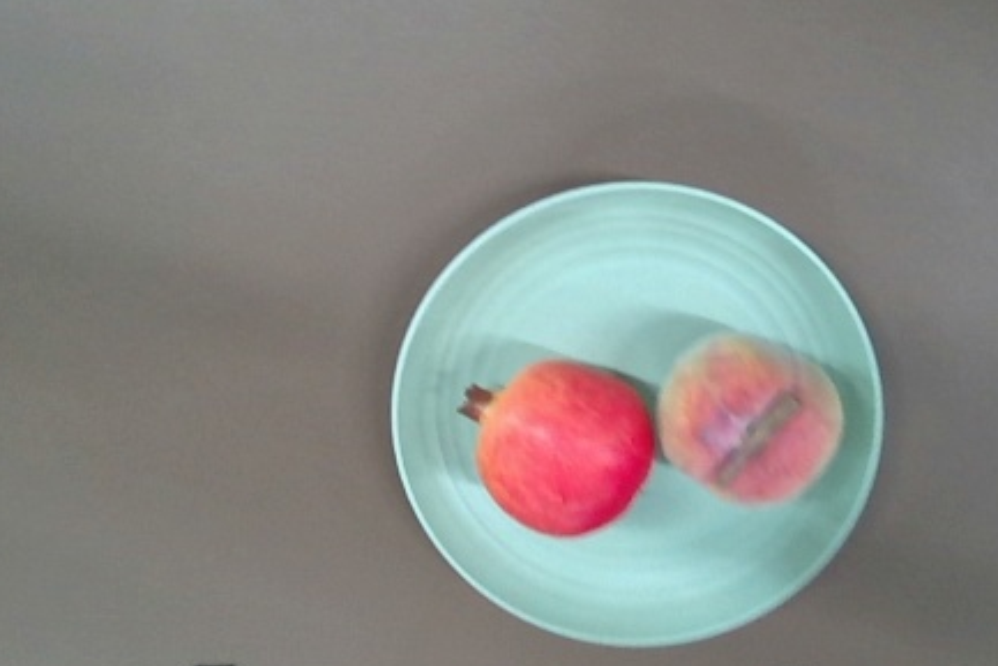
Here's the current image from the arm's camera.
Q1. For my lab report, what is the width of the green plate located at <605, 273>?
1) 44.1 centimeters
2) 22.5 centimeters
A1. 2)

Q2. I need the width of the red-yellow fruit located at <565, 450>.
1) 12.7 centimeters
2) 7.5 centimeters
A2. 2)

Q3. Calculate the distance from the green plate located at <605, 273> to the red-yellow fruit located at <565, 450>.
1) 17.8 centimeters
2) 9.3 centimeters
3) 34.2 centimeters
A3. 2)

